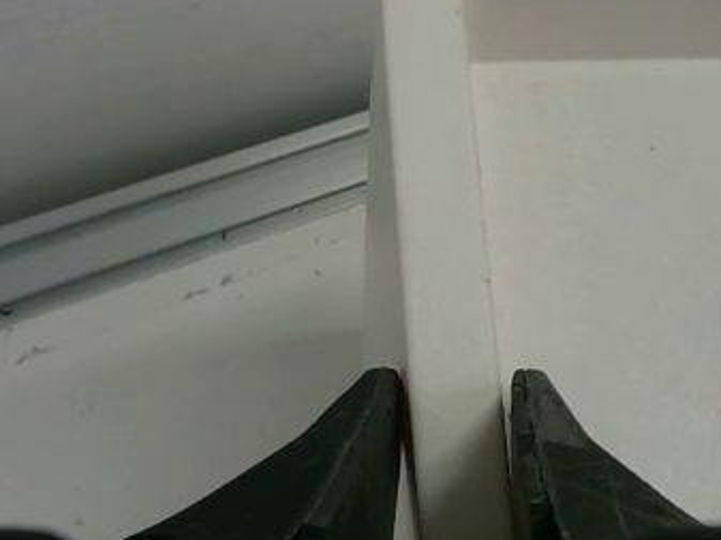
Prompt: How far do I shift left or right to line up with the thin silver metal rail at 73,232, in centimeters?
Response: left: 19.7

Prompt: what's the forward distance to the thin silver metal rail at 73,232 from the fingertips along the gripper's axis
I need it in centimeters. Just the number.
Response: 20.2

